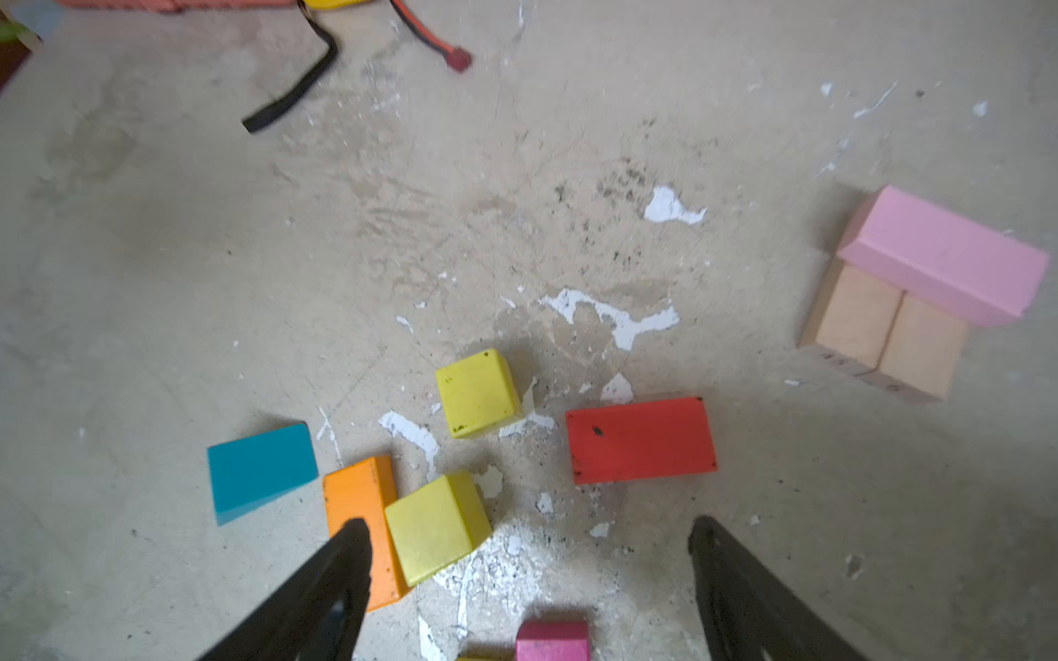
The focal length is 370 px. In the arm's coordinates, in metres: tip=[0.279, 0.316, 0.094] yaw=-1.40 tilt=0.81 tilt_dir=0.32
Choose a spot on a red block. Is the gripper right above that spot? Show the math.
Red block: at (641, 439)
Where the gripper would land: (552, 505)
Gap right in the image ≈ 0.041 m
Gap up in the image ≈ 0.026 m
Image right, in the arm's axes = (cos(yaw), sin(yaw)) = (cos(-1.40), sin(-1.40)) = (0.170, -0.985)
Image up, in the arm's axes = (-sin(yaw), cos(yaw)) = (0.985, 0.170)
Move = gap right × image right + gap up × image up = 0.041 × (0.170, -0.985) + 0.026 × (0.985, 0.170) = (0.033, -0.036) m
Target = tip + move = (0.279, 0.316) + (0.033, -0.036) = (0.312, 0.280) m
Distance to move = √(0.033² + (-0.036)²) = 0.049 m
Lined up (within 0.02 m)? 0.049 ≥ 0.02, so no
